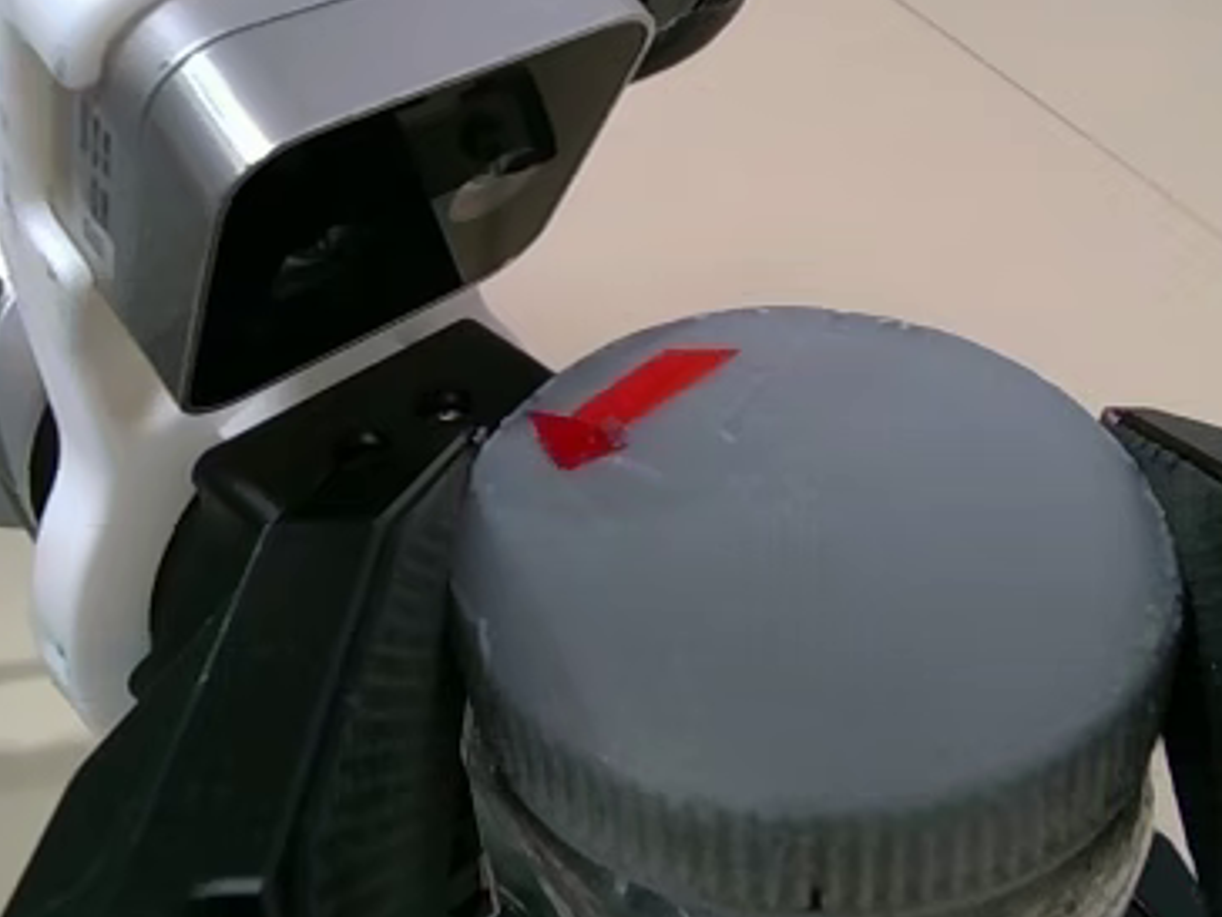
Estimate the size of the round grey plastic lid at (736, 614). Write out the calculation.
Physical span ≈ 4.4 cm
Edge pixels: (458, 614), (1176, 614)
Span in pixels = 1176 - 458 = 718 px
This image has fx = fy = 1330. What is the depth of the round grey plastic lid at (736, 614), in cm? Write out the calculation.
Depth = focal length · physical span / span in pixels = 1330 · 4.4 / 718 = 8.2 cm
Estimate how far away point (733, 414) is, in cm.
9.4
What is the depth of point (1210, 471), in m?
0.09
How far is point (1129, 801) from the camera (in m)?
0.08
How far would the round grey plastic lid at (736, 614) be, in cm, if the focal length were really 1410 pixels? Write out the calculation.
Depth = focal length · physical span / span in pixels = 1410 · 4.4 / 718 = 8.6 cm
